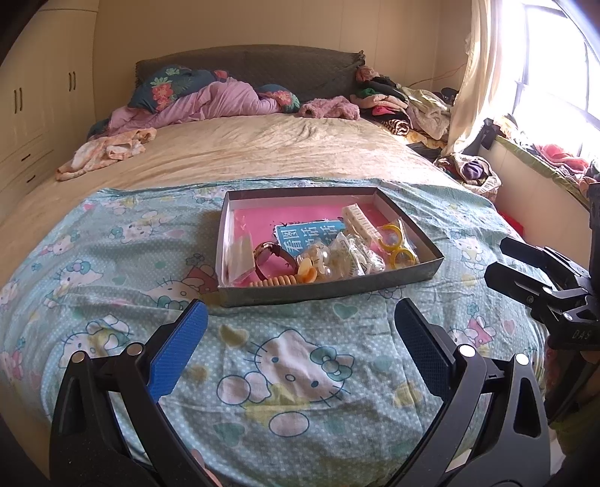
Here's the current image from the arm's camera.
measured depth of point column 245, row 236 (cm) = 31
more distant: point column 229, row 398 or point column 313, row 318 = point column 313, row 318
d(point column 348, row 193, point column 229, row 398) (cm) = 40
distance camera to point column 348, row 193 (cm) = 45
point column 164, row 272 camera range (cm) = 28
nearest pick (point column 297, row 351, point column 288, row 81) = point column 297, row 351
